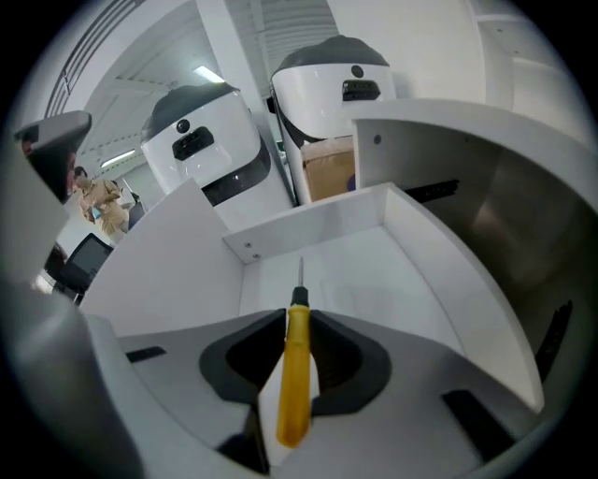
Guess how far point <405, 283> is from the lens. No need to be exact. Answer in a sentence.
Point <405, 283> is at a depth of 17 centimeters.
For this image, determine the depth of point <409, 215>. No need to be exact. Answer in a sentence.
Looking through the camera, point <409, 215> is about 17 centimeters away.
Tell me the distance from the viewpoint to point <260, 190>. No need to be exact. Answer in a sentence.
The camera's distance to point <260, 190> comes out to 59 centimeters.
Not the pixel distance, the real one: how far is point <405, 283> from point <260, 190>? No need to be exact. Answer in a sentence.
In the real scene, point <405, 283> and point <260, 190> are separated by 61 centimeters, point to point.
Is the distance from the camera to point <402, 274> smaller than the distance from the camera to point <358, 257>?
yes
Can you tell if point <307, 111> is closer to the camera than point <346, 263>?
no
